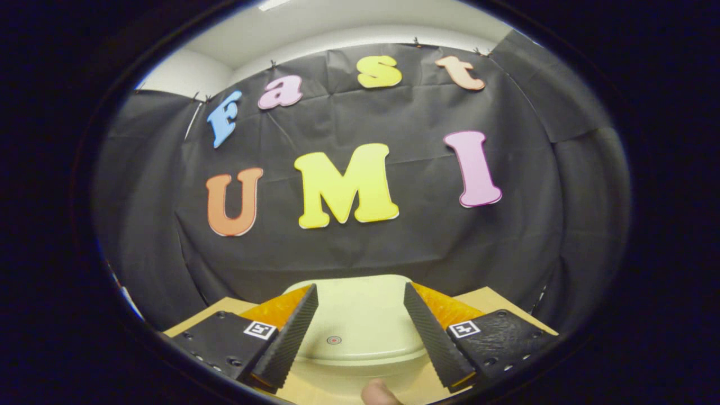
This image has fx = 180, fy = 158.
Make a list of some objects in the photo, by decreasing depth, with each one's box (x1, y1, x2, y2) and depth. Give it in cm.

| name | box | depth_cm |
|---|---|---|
| pink letter | [258, 75, 302, 110] | 62.7 |
| yellow letter | [294, 143, 399, 229] | 60.3 |
| orange letter | [206, 168, 263, 236] | 58.7 |
| pink letter | [444, 131, 502, 208] | 50.3 |

